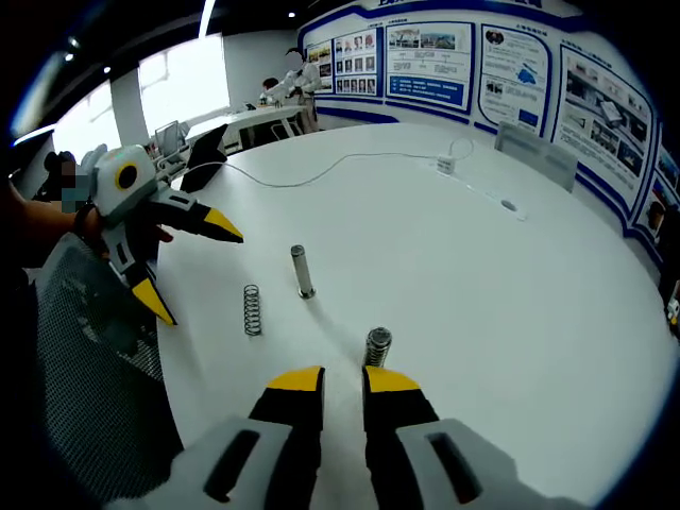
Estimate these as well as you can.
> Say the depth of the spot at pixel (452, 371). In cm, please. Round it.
16
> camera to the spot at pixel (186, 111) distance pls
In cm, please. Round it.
243
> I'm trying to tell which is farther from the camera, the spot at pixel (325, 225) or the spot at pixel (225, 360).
spot at pixel (325, 225)
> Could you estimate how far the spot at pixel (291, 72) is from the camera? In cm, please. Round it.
171
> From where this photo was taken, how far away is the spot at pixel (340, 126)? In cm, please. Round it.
331
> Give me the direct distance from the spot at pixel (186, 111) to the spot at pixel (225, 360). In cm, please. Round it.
433
